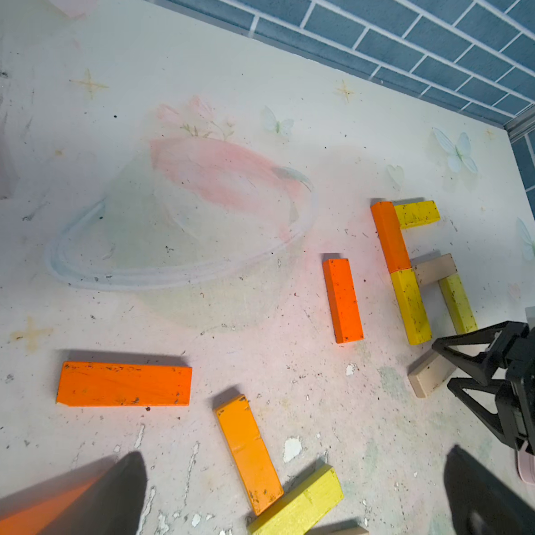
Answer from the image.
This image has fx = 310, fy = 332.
To be in line with the yellow bar at (411, 305), the fingertips should slide 0.145 metres right.
Measured at the fingertips, my distance to the yellow cap at (415, 213) is 0.398 metres.
The tan crossbar at (434, 270) sits 0.384 metres from the gripper's fingertips.
The approach depth from the fingertips to the yellow bar at (411, 305) is about 0.264 metres.
Distance from the claw tips to the orange bar at (389, 235) is estimated at 0.338 metres.
